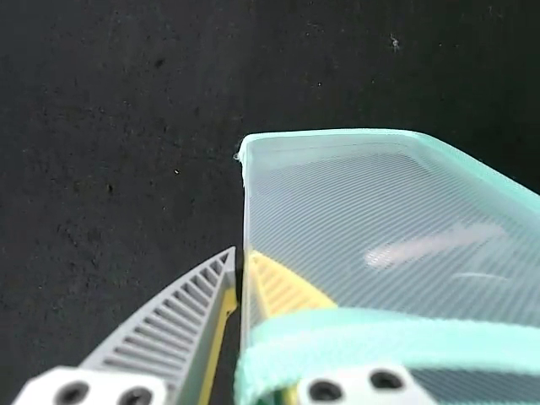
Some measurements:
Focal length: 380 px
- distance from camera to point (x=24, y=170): 8.7 inches.
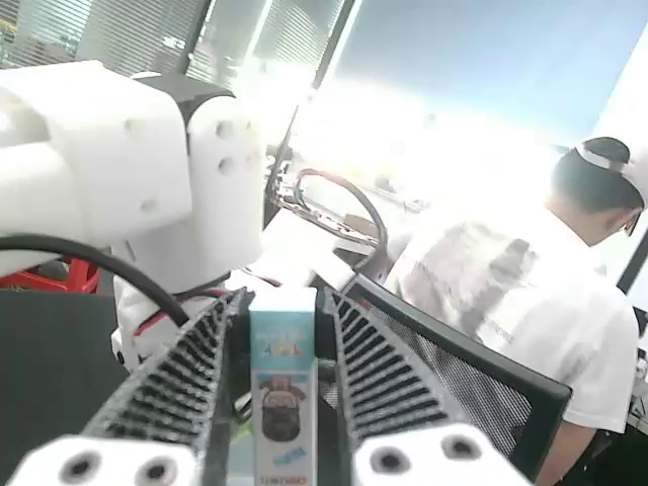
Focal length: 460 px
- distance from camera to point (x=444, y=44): 113.1 inches.
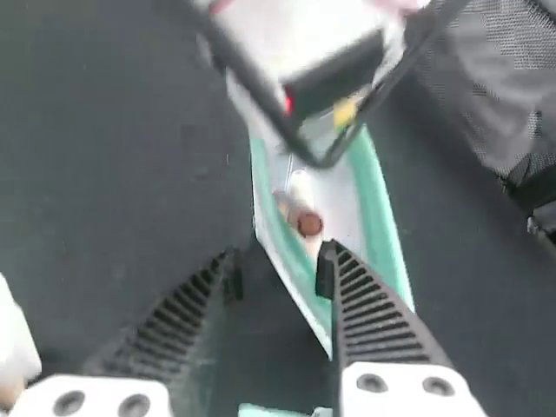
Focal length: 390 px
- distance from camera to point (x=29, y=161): 12.2 inches.
